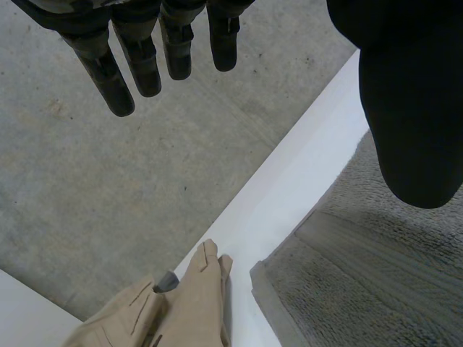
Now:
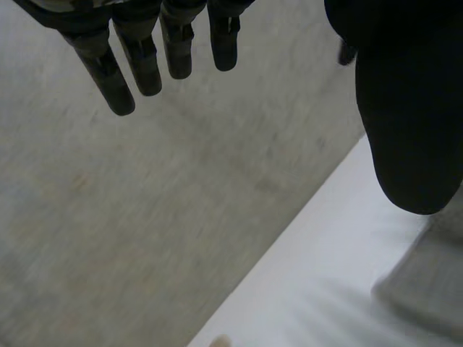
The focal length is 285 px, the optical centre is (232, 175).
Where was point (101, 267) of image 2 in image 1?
[89, 193]
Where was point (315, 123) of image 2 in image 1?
[304, 40]
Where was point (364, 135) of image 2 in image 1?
[355, 52]
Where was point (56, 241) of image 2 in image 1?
[40, 168]
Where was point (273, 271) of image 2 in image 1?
[259, 187]
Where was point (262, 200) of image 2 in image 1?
[248, 123]
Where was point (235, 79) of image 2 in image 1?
out of view
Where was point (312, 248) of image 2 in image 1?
[296, 159]
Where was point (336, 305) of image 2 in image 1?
[315, 198]
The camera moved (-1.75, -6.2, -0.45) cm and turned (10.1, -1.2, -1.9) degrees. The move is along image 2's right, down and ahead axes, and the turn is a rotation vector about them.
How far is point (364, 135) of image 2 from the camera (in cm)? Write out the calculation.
In image 1: (355, 52)
Lens distortion: small
Corrected for the turn = (355, 52) rotated by (-10.1, 1.2, 1.9) degrees = (358, 111)
Disparity in y = 111 - 135 = -24 px
Pixels from centre = 111 - 175 = -64 px
Depth = (focal length · move down - pixels from centre · move ahead) / disparity = (285 · (-6.2) - (-64) · (-0.45)) / (-24) = (-1767 - 28.8) / (-24) = -1795.8 / (-24) = 74.8 cm
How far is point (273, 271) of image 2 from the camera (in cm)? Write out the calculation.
In image 1: (259, 187)
Lens distortion: small
Corrected for the turn = (259, 187) rotated by (-10.1, 1.2, 1.9) degrees = (264, 239)
Disparity in y = 239 - 271 = -32 px
Pixels from centre = 239 - 175 = 64 px
Depth = (focal length · move down - pixels from centre · move ahead) / disparity = (285 · (-6.2) - 64 · (-0.45)) / (-32) = (-1767 - (-28.8)) / (-32) = -1738.2 / (-32) = 54.3 cm
